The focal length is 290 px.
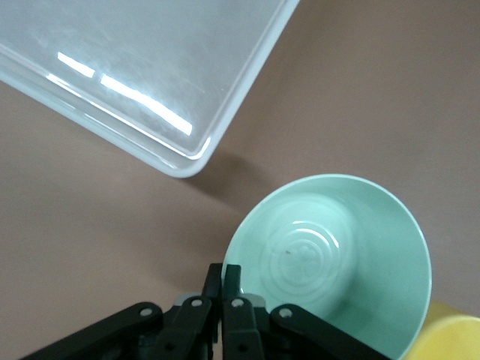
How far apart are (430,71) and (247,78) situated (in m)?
0.164

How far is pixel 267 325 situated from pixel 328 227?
3.62 inches

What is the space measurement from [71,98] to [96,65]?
3.3 centimetres

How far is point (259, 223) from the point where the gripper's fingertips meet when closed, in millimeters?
45

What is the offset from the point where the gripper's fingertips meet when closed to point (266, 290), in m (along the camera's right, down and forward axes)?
(0.026, 0.006, 0.021)

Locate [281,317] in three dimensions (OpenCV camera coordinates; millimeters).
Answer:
(15, 50, 107)

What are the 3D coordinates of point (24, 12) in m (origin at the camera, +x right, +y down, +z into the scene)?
(-0.169, -0.133, 0.225)

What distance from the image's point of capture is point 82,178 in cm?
23.3

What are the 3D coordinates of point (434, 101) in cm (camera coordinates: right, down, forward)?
(17.2, -7.4, 25.7)

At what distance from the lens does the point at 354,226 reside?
0.182 metres

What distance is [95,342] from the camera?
93 millimetres

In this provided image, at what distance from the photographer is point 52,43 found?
227 millimetres

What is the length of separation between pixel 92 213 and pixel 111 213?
0.051 feet

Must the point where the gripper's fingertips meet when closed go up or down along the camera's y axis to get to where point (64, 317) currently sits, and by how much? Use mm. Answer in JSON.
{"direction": "down", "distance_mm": 48}

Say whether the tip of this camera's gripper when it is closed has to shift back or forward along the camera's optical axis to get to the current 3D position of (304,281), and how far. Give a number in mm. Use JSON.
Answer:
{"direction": "forward", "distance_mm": 25}

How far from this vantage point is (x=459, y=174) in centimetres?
26.2

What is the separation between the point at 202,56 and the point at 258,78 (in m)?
0.049

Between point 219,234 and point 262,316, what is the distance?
0.132 metres

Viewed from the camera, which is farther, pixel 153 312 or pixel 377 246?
pixel 377 246

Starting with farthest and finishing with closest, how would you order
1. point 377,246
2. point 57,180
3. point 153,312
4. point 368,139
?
point 368,139, point 57,180, point 377,246, point 153,312

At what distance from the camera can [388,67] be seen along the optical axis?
25.2cm

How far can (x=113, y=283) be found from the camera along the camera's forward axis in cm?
23.8

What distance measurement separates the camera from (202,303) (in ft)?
0.383

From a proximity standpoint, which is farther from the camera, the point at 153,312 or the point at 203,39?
the point at 203,39

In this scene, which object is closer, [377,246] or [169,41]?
[377,246]

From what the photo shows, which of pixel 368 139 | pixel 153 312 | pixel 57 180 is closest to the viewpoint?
pixel 153 312

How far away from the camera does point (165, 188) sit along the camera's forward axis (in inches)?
9.41
